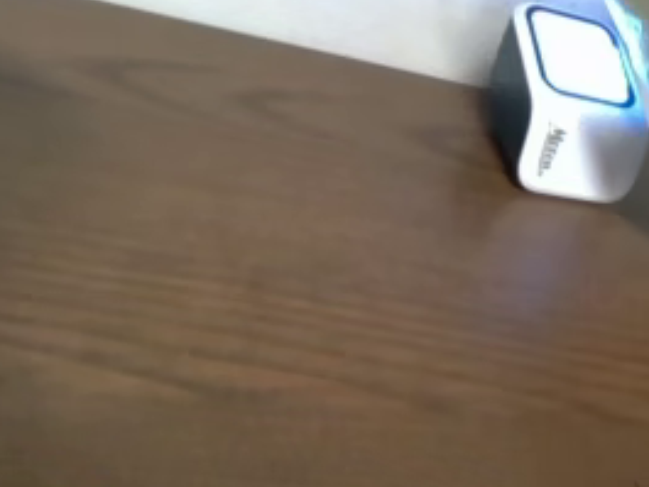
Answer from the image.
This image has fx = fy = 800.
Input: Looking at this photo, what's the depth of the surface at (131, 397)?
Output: 30.9cm
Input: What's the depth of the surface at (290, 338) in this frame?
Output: 35.0cm
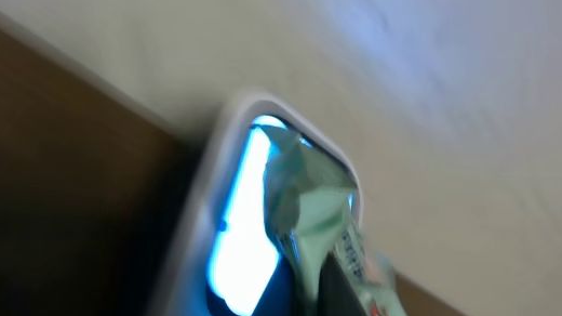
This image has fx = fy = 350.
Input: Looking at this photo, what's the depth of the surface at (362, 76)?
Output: 25.6cm
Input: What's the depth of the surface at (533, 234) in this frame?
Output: 34.1cm
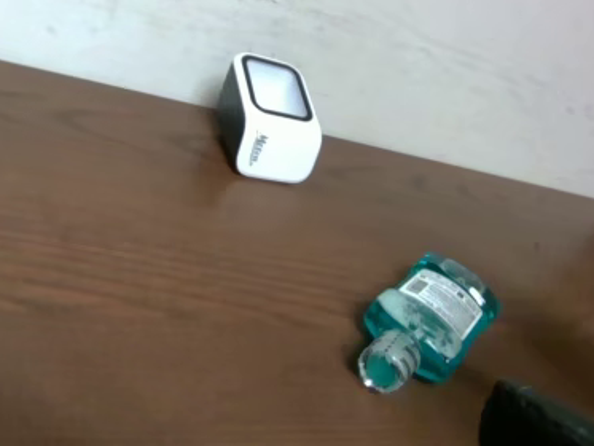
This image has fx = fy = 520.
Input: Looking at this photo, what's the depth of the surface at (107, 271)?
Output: 32.9cm
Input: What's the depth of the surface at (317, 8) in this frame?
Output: 58.0cm
